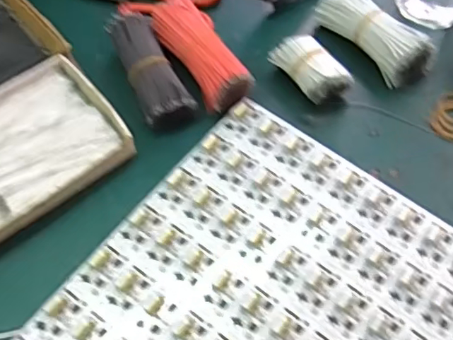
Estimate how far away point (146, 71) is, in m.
0.363
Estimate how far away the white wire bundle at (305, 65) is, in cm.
38.6
